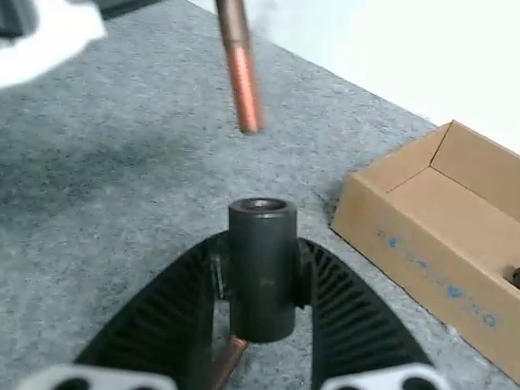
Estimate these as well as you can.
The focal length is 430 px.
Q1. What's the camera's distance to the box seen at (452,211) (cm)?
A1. The depth is 34.8 cm.

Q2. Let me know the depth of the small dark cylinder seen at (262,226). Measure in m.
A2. The depth is 0.110 m.

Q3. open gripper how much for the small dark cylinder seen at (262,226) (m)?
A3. Around 0.017 m, I'd say.

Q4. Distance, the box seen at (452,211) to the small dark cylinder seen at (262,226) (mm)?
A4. They're about 278 mm apart.

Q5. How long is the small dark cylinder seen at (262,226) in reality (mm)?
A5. close to 39 mm

